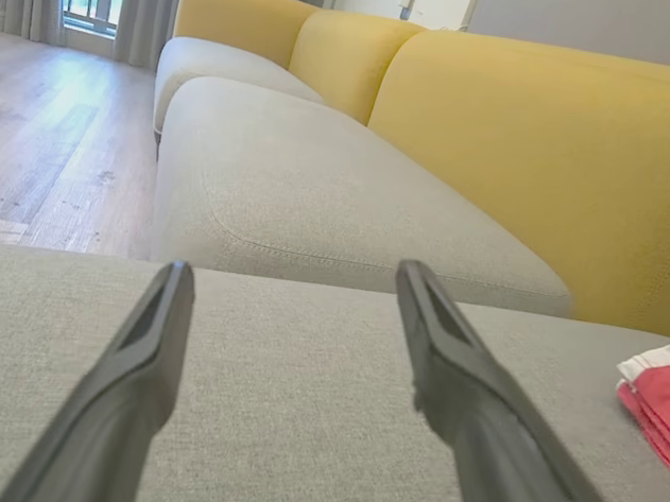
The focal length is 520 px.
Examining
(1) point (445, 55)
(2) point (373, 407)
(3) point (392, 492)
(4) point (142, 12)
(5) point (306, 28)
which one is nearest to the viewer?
(3) point (392, 492)

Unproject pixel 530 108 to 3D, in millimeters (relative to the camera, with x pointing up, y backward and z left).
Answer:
(270, -1002, -366)

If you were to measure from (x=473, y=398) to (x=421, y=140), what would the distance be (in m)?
1.324

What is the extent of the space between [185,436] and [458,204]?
2.571 ft

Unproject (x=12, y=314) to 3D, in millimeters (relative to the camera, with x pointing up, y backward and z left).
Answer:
(-35, -267, 175)

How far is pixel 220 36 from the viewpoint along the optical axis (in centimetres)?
253.7

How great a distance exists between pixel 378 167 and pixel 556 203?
308 mm

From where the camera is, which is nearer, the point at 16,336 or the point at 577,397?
the point at 16,336

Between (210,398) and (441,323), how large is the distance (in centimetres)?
19.6

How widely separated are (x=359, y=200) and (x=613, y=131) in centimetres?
42.1

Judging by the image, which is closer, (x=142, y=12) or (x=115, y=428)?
(x=115, y=428)

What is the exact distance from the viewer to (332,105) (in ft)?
6.300

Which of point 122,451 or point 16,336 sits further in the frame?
point 16,336

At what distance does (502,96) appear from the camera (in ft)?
3.571

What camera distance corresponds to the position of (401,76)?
1.530 metres

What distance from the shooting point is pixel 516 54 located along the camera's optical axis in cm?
112.4

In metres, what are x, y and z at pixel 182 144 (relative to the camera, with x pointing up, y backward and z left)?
(0.197, -0.937, 0.284)

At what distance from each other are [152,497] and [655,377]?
0.324 m

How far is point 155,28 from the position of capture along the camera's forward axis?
3.198m

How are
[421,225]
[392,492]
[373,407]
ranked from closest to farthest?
[392,492]
[373,407]
[421,225]

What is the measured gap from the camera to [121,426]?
66mm

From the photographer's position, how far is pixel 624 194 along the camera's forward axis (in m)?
0.784

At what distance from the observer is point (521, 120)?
1.017m
